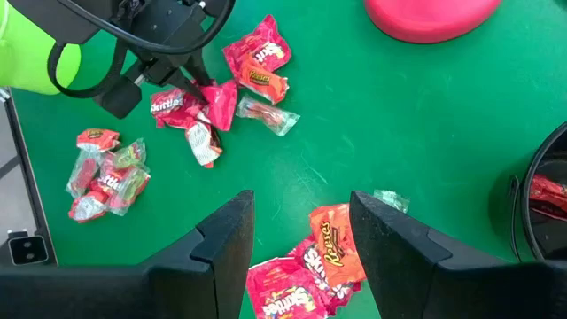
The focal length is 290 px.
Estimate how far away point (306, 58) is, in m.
0.358
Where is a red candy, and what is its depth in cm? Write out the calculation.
Position in the image: (264, 44)
Endpoints: (229, 64), (281, 37)
Size in the image = √((281 - 229)² + (64 - 37)²) = 59 px
Real size ≈ 7.7 cm
Distance from the camera = focal length × real size / size in the image = 290 × 7.7 / 59 = 37.8 cm
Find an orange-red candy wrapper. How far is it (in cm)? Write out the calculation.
Position in the image: (267, 84)
Endpoints: (256, 92), (268, 72)
Size in the image = √((268 - 256)² + (92 - 72)²) = 23 px
Real size ≈ 2.7 cm
Distance from the camera = focal length × real size / size in the image = 290 × 2.7 / 23 = 34.0 cm
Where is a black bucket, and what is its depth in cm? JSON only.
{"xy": [544, 226], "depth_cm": 25.0}
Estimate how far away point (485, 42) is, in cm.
29.7
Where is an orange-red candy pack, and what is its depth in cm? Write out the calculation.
Position in the image: (330, 221)
Endpoints: (327, 206), (345, 281)
Size in the image = √((345 - 327)² + (281 - 206)²) = 77 px
Real size ≈ 7.6 cm
Distance from the camera = focal length × real size / size in the image = 290 × 7.6 / 77 = 28.6 cm
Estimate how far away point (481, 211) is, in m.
0.274
